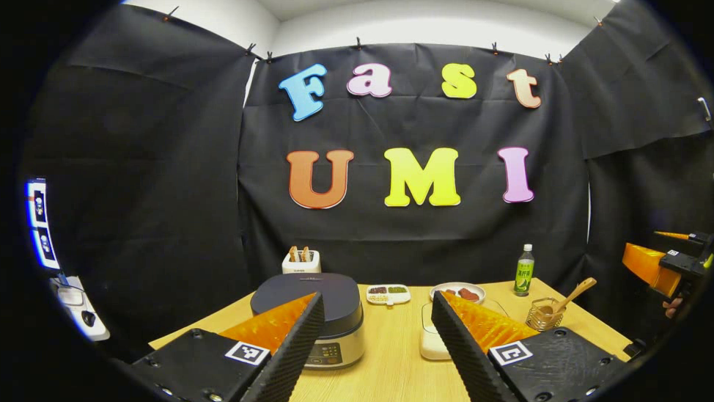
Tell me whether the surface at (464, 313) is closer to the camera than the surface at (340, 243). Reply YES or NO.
YES.
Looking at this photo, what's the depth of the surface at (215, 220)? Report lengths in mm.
Close to 932 mm.
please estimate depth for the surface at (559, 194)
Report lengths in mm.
The camera is 810 mm from the surface at (559, 194).
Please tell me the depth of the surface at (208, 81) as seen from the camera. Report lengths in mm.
It's roughly 814 mm from the lens.
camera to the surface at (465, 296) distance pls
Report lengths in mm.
It's roughly 677 mm from the lens.
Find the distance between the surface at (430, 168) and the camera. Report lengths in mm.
Close to 1007 mm.
